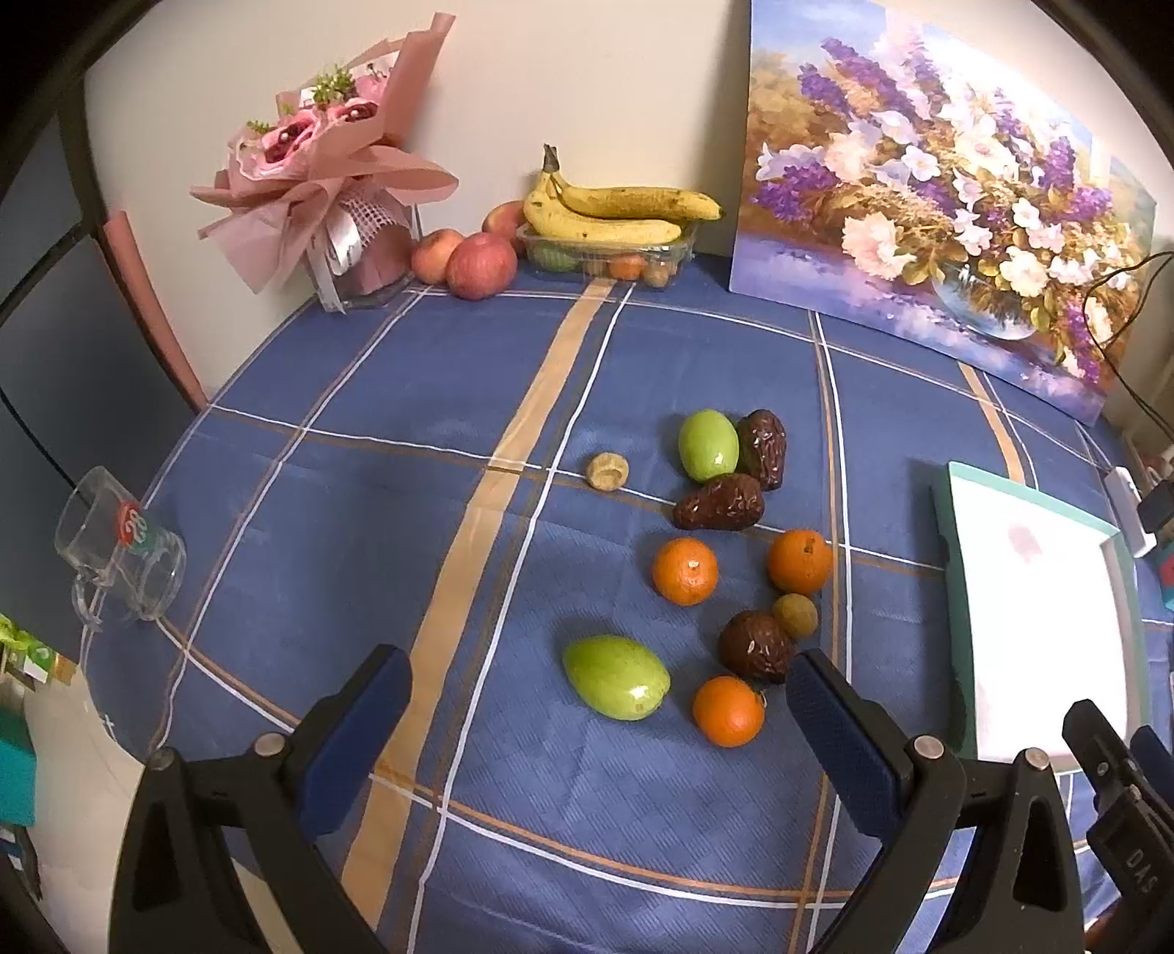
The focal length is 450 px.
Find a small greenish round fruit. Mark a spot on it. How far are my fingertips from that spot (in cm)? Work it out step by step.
Where the fingertips would meet: at (593, 633), depth ≈ 13.1 cm
Small greenish round fruit: at (613, 674), depth ≈ 19.9 cm
Forward = object depth - fingertip depth = 19.9 - 13.1 = 6.8 cm
Right of the fingertips ≈ 0.9 cm
Down from the fingertips ≈ 3.8 cm
Straight-line distance = sqrt(forward^2 + right^2 + down^2) = sqrt(6.8^2 + 0.9^2 + 3.8^2) = 7.8 cm
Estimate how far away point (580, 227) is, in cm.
39.6
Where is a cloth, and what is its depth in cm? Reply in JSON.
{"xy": [381, 481], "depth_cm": 30.1}
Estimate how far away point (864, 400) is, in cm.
33.4
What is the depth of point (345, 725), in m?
0.070
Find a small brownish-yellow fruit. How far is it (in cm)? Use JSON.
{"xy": [797, 614], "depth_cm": 22.1}
